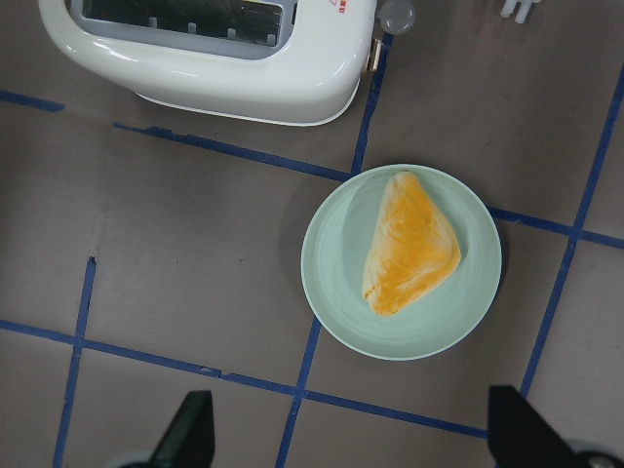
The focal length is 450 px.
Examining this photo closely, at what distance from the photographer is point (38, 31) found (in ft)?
1.453

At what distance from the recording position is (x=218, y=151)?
45.7 centimetres

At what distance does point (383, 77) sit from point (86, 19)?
0.265 meters

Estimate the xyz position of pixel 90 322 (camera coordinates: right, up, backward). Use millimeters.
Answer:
(-244, -98, -482)

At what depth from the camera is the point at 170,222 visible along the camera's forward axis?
46.7 cm

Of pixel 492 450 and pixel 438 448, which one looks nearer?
pixel 492 450

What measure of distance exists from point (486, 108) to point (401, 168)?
0.108 metres

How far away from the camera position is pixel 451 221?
0.456 metres

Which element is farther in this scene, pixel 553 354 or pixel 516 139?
pixel 553 354

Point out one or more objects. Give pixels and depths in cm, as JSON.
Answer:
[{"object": "knob", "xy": [396, 15], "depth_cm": 30.7}, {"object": "toaster", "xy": [211, 48], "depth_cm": 29.6}]

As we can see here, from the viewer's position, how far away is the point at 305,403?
19.35 inches

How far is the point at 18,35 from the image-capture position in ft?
1.455

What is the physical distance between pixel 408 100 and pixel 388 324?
0.229 m

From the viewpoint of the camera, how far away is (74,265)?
474 mm

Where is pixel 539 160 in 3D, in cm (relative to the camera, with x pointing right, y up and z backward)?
(22.4, 7.1, -45.4)

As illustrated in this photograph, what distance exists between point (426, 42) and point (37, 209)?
16.92 inches

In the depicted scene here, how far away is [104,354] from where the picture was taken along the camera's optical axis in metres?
0.487

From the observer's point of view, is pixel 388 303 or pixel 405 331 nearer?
pixel 388 303
